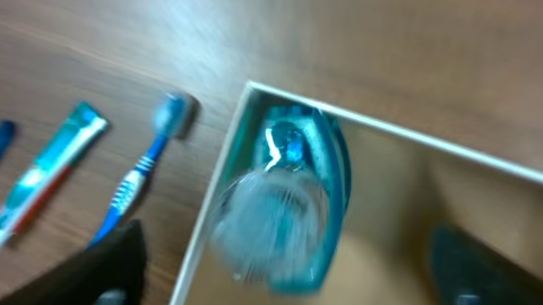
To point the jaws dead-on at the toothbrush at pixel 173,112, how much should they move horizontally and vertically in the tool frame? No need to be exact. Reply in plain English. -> Move the gripper 96 millimeters to the left and 51 millimeters down.
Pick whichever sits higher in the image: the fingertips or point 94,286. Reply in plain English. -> In the image, the fingertips appear higher than point 94,286.
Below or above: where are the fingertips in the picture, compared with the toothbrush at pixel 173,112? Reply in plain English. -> The fingertips appear below the toothbrush at pixel 173,112 in the picture.
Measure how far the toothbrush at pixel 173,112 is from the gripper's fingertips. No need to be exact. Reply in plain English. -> Distance is 211 millimeters.
